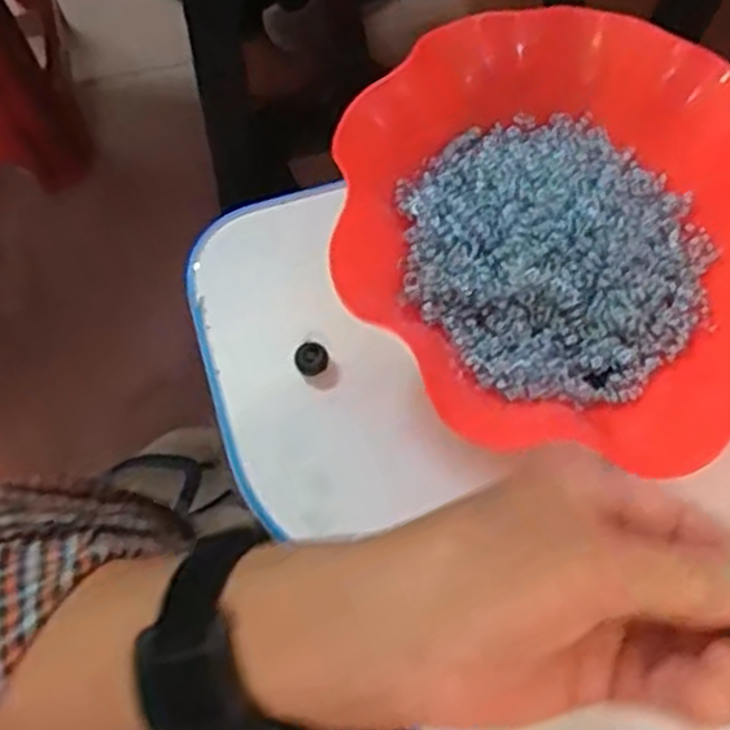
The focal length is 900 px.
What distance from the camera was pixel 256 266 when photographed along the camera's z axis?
1.471 feet

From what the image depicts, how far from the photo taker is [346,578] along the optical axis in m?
0.288

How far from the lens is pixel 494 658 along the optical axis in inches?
11.06

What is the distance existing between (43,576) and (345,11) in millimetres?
412

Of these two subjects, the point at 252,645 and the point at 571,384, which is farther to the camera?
the point at 571,384

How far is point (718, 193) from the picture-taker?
438mm

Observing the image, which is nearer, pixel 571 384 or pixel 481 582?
pixel 481 582

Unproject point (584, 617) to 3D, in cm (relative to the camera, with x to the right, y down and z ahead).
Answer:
(6.6, 7.2, 27.9)

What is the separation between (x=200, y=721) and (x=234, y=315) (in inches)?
7.63

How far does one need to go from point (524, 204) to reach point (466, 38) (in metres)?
0.097

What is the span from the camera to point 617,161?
449 millimetres

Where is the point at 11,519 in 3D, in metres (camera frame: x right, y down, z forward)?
(-0.128, 0.052, 0.347)

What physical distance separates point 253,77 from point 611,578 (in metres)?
0.444

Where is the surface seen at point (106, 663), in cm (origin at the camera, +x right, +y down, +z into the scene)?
(-8.0, 9.0, 30.7)

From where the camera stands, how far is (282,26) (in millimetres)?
568

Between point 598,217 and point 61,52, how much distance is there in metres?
1.079

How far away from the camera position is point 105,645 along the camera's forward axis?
30.6 cm

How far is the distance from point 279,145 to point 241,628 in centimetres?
43.9

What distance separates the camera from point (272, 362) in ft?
1.417

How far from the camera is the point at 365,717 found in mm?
295
